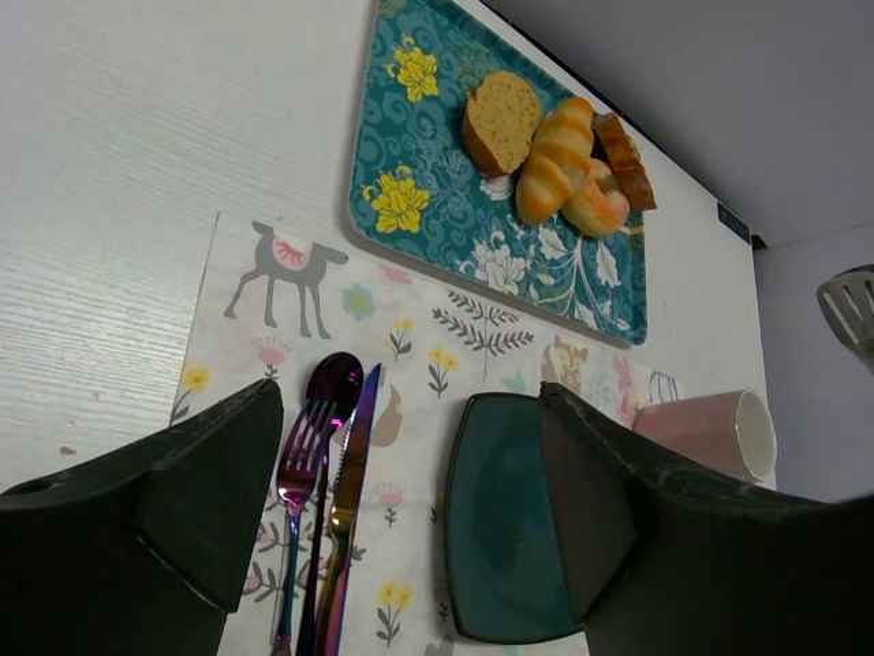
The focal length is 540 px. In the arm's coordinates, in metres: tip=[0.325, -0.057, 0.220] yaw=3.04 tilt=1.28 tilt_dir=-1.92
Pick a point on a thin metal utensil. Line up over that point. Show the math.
Thin metal utensil: pixel (298, 465)
Going straight down, the gripper lands at: (193, 447)
Offset right in the image: about 0.062 m
Offset up in the image: about -0.008 m
Image right, in the arm's axes = (cos(yaw), sin(yaw)) = (cos(3.04), sin(3.04)) = (-0.995, 0.101)
Image up, in the arm's axes = (-sin(yaw), cos(yaw)) = (-0.101, -0.995)
Move = offset right * image right + offset up * image up = 0.062 * (-0.995, 0.101) + (-0.008) * (-0.101, -0.995) = (-0.061, 0.014) m
Target = tip + move = (0.325, -0.057) + (-0.061, 0.014) = (0.264, -0.043) m
Distance to move = sqrt((-0.061)^2 + 0.014^2) = 0.063 m
Lined up before moving (within 0.02 m)? 0.063 >= 0.02, so no
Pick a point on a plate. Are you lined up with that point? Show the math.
Plate: pixel (508, 593)
Going straight down, the gripper lands at: (193, 447)
Offset right in the image: about 0.234 m
Offset up in the image: about -0.095 m
Image right, in the arm's axes = (cos(yaw), sin(yaw)) = (cos(3.04), sin(3.04)) = (-0.995, 0.101)
Image up, in the arm's axes = (-sin(yaw), cos(yaw)) = (-0.101, -0.995)
Move = offset right * image right + offset up * image up = 0.234 * (-0.995, 0.101) + (-0.095) * (-0.101, -0.995) = (-0.223, 0.118) m
Target = tip + move = (0.325, -0.057) + (-0.223, 0.118) = (0.102, 0.061) m
Distance to move = sqrt((-0.223)^2 + 0.118^2) = 0.252 m
Lined up (within 0.02 m)? 0.252 >= 0.02, so no
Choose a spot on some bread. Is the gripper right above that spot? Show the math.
Bread: pixel (505, 110)
Going straight down, the gripper lands at: (193, 447)
Offset right in the image: about 0.220 m
Offset up in the image: about 0.313 m
Image right, in the arm's axes = (cos(yaw), sin(yaw)) = (cos(3.04), sin(3.04)) = (-0.995, 0.101)
Image up, in the arm's axes = (-sin(yaw), cos(yaw)) = (-0.101, -0.995)
Move = offset right * image right + offset up * image up = 0.220 * (-0.995, 0.101) + 0.313 * (-0.101, -0.995) = (-0.251, -0.289) m
Target = tip + move = (0.325, -0.057) + (-0.251, -0.289) = (0.074, -0.346) m
Distance to move = sqrt((-0.251)^2 + (-0.289)^2) = 0.383 m
Lined up (within 0.02 m)? 0.383 >= 0.02, so no
